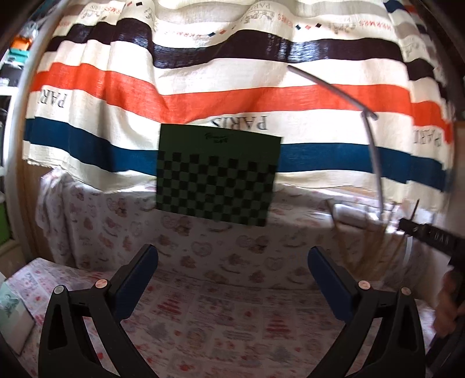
how wide would u say the green checkered box is
Roughly is fine. 17 centimetres
Measure the green checkered box at (215, 174) to the floral tablecloth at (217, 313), straight line. Roughly is fine. 22 centimetres
